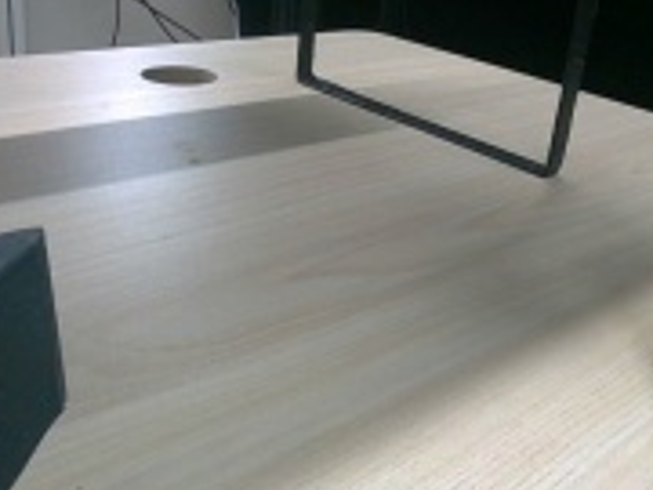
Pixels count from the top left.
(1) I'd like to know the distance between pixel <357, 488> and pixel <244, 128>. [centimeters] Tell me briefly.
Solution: Looks like 27.0 cm.
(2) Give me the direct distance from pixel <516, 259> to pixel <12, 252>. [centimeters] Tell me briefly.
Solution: It comes to 24.5 cm.
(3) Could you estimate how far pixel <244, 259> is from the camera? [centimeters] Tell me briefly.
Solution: Close to 28.4 cm.
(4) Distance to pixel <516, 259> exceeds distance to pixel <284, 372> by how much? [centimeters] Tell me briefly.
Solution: By about 8.3 cm.
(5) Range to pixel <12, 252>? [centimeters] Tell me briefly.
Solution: Its depth is about 8.7 cm.
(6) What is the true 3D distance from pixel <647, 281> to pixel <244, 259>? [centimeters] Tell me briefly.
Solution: I get 15.5 cm.
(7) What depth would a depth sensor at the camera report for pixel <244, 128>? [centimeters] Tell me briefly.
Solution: 42.2 cm, roughly.
